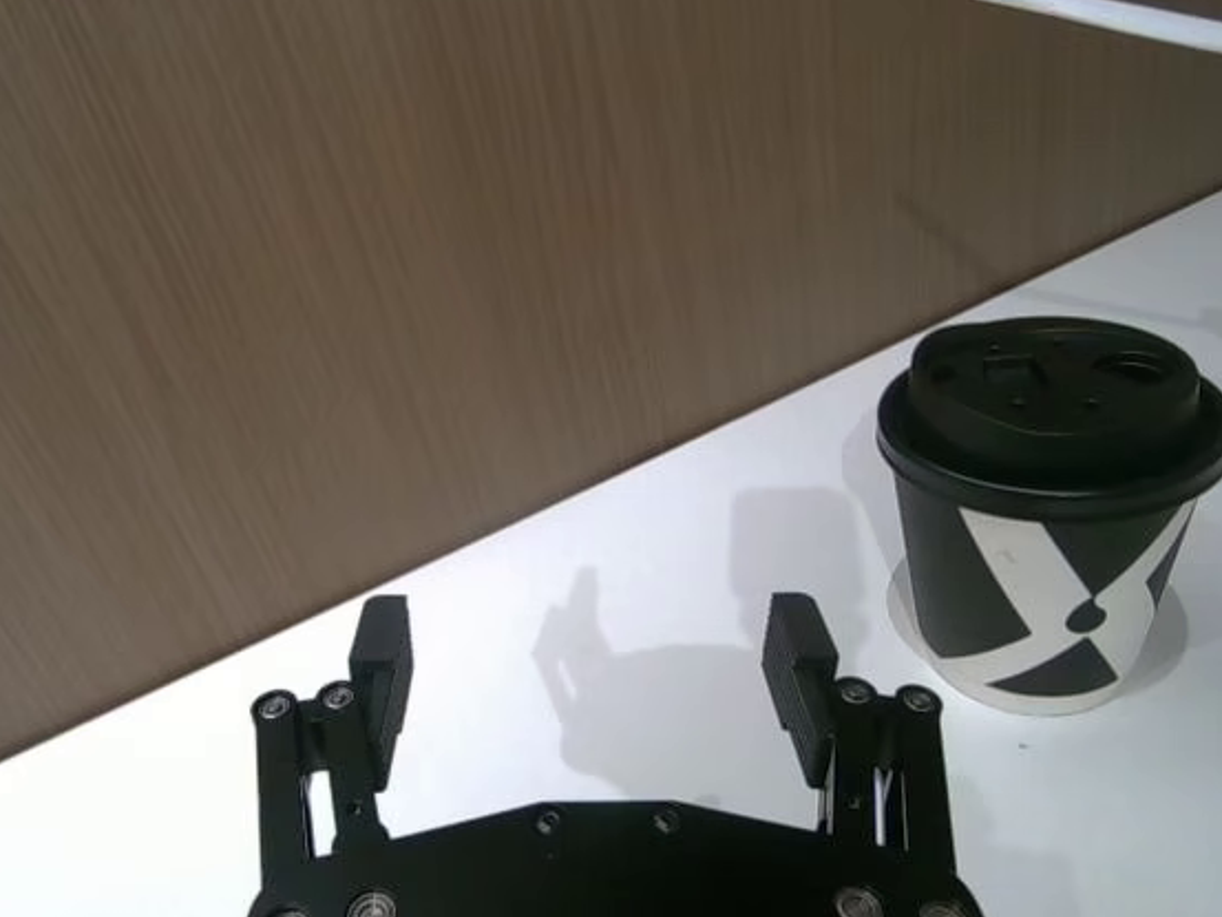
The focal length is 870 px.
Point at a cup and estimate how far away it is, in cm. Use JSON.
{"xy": [1050, 518], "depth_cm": 21.7}
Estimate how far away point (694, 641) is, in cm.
32.6
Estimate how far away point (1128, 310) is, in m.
0.470
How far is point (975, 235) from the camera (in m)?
0.502
